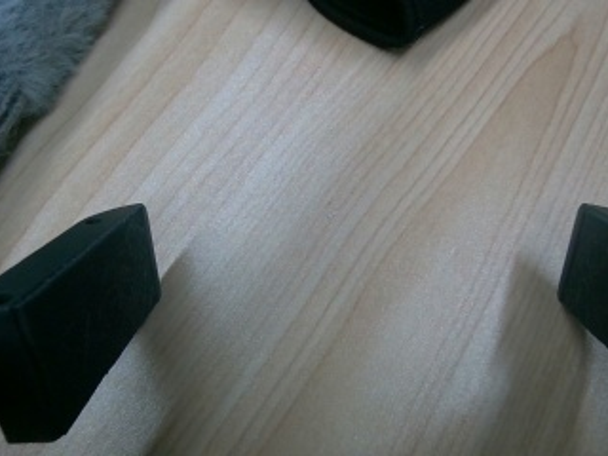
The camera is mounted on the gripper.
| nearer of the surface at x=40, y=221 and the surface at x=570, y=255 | the surface at x=570, y=255 |
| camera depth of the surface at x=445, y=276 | 3.8 inches |
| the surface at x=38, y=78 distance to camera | 4.7 inches |
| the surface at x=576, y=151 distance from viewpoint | 4.2 inches |
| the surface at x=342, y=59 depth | 4.8 inches |
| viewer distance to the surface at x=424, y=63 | 4.7 inches |
